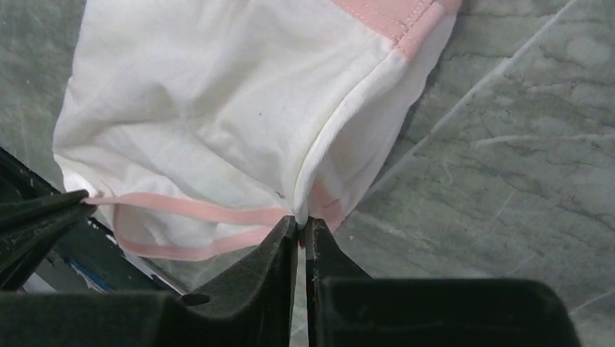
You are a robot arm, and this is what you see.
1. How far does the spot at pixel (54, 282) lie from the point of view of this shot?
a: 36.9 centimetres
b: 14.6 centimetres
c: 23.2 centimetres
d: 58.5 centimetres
a: 36.9 centimetres
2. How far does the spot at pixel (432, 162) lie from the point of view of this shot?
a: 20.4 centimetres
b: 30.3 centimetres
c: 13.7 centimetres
c: 13.7 centimetres
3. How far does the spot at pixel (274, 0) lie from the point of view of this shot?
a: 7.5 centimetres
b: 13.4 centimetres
b: 13.4 centimetres
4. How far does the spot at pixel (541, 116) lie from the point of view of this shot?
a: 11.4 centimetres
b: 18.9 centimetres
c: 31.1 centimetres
a: 11.4 centimetres
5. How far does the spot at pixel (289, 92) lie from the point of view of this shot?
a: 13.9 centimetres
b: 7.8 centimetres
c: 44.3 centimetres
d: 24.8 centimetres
a: 13.9 centimetres
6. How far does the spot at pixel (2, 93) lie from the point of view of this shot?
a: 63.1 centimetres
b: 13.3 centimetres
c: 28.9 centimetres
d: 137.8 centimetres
c: 28.9 centimetres
